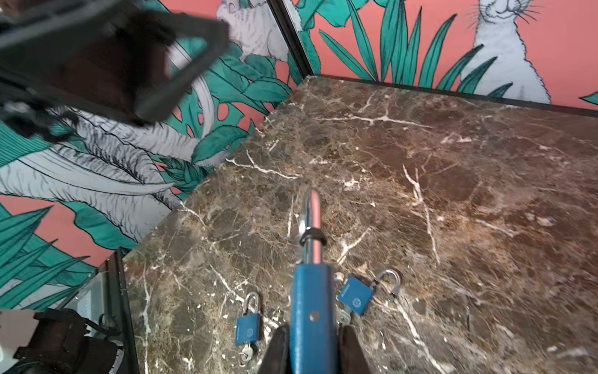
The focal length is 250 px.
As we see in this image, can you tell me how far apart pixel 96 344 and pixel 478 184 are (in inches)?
25.36

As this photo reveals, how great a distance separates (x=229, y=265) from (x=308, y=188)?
0.200 metres

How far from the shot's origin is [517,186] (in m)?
0.318

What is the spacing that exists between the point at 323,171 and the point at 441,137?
0.216m

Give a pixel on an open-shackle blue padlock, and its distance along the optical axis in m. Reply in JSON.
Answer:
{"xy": [355, 299], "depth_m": 0.317}

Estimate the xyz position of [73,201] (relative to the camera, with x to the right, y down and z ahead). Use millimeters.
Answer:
(-525, 33, 615)

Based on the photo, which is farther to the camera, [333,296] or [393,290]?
[393,290]

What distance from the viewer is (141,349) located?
454 mm

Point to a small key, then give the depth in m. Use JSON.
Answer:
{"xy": [245, 353], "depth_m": 0.354}

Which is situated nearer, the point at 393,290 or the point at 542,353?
the point at 542,353

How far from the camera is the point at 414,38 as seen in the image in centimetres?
49.1

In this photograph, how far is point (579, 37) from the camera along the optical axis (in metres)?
0.319

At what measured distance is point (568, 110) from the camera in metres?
0.354

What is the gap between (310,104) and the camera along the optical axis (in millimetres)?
680

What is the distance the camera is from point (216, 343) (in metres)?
0.391

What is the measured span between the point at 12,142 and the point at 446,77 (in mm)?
863

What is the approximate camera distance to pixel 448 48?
455 millimetres

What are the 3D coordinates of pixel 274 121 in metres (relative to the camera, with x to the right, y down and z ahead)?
(-0.067, -0.170, 0.720)

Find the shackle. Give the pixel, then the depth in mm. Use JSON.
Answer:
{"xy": [312, 212], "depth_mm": 102}

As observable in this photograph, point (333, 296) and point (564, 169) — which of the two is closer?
point (333, 296)
